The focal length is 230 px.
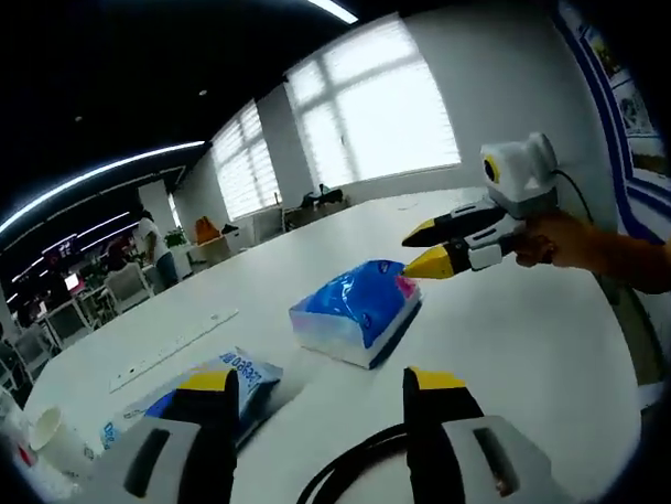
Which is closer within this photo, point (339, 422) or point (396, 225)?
point (339, 422)

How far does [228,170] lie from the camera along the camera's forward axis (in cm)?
424.6

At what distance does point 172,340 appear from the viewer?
1.090 ft

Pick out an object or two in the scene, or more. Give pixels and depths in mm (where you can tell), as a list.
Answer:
- blue tissue pack (356, 310): 208 mm
- black cable (347, 468)
- paper cup (52, 435)

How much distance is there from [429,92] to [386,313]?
231.4 centimetres

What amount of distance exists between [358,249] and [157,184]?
5.992 meters

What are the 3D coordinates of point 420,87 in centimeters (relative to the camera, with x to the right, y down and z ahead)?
(82.4, -158.2, 172.2)

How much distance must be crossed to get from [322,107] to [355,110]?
0.509m

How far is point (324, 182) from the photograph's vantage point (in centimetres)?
298.9

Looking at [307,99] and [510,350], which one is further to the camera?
[307,99]

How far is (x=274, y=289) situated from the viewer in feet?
1.534

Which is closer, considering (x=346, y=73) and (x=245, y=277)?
(x=245, y=277)

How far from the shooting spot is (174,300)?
578 millimetres

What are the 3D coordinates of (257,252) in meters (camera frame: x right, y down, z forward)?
(-0.324, -0.001, 0.932)

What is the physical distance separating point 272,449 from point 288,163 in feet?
11.373

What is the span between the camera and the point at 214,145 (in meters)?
4.317

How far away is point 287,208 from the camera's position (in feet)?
11.646

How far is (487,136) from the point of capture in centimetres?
150.4
